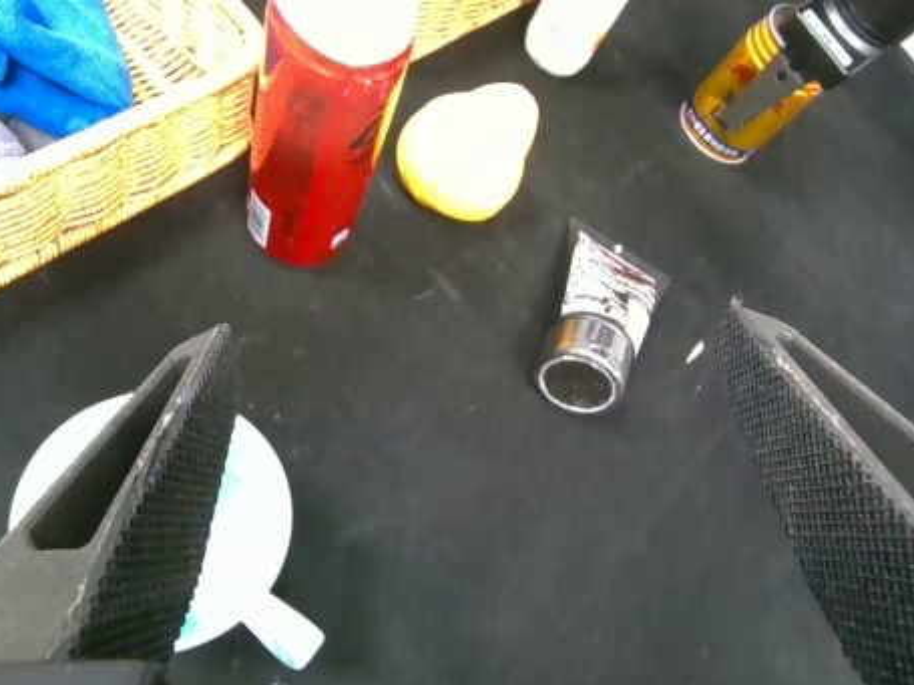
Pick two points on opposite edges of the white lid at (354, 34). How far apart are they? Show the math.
Physical size ≈ 4.3 cm
Edge pixels: (296, 34), (412, 34)
Size in pixels = 412 − 296 = 116 px
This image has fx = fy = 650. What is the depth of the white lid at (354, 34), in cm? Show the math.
Depth = focal length × physical size ÷ size in pixels = 650 × 4.3 ÷ 116 = 24.1 cm
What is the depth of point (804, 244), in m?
0.48
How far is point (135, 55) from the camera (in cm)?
36.1
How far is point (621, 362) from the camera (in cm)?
33.7
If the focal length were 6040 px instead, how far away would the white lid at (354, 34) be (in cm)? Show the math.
Depth = focal length × physical size ÷ size in pixels = 6040 × 4.3 ÷ 116 = 223.9 cm
